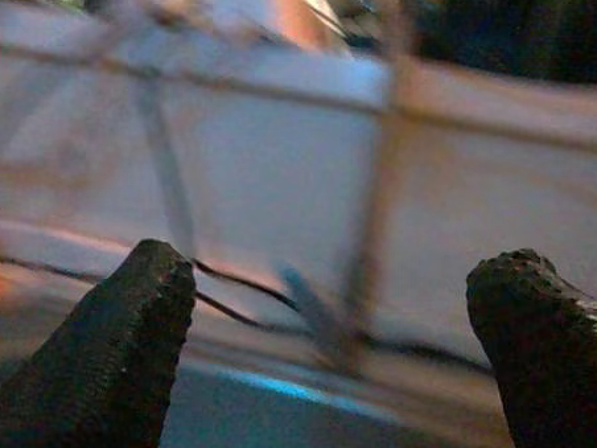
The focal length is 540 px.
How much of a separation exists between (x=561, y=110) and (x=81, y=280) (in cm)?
42.2

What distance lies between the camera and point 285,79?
416 millimetres

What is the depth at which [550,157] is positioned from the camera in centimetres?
38.8

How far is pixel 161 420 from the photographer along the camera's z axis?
0.08 metres

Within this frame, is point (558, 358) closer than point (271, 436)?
Yes

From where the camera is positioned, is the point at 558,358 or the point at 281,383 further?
the point at 281,383

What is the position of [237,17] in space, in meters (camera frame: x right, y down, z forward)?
(-0.045, -0.152, 0.392)

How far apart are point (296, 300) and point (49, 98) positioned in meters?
0.28

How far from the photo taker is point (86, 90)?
45.5 centimetres

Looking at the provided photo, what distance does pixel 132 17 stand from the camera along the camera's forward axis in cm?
43.3

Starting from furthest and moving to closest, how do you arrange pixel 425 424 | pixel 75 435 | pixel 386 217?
pixel 386 217, pixel 425 424, pixel 75 435

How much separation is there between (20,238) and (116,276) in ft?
1.56

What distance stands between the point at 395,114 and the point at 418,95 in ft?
0.07

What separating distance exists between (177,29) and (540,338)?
40.3cm

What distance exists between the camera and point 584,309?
0.245 feet

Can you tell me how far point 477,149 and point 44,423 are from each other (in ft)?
1.26

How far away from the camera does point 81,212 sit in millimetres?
488

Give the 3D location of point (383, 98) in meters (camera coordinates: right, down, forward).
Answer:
(0.064, -0.095, 0.401)

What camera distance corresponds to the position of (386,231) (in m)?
0.43

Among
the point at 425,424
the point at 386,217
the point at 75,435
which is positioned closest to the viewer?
the point at 75,435

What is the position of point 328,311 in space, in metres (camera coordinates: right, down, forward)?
(0.021, 0.062, 0.375)

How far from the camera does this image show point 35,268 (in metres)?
0.49

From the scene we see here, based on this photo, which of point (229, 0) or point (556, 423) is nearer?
point (556, 423)
